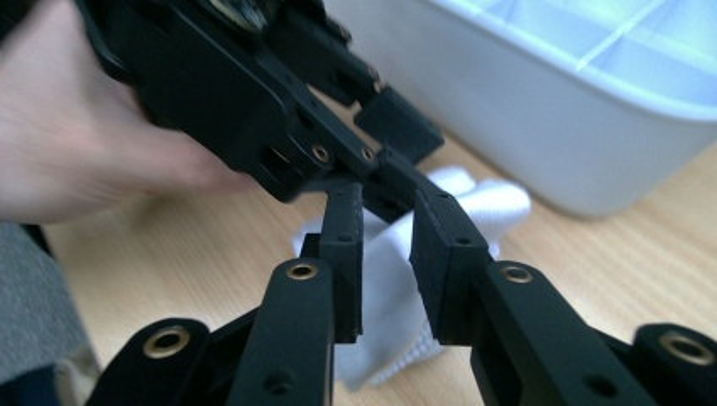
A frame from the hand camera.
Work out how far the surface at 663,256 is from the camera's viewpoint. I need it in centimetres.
18 cm

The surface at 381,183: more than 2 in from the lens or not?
yes

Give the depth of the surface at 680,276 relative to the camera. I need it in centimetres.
17 cm

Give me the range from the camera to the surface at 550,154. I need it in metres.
0.17 m

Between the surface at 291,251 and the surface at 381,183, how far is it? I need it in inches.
3 in

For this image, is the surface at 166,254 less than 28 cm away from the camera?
yes

